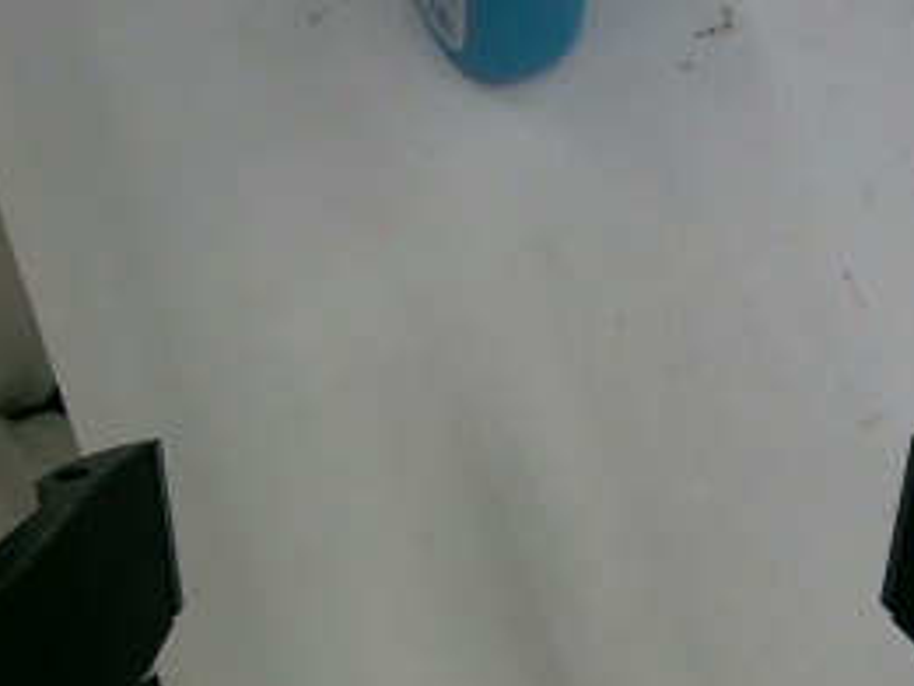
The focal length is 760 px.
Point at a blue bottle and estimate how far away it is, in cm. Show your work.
Pixel: (502, 36)
Opposite edges: (439, 40), (572, 40)
Apparent size = 572 - 439 = 133 px
True size ≈ 4.1 cm
Distance = focal length × true size / apparent size = 760 × 4.1 / 133 = 23.4 cm
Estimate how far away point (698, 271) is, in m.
0.235
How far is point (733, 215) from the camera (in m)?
0.238
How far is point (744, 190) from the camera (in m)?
0.239
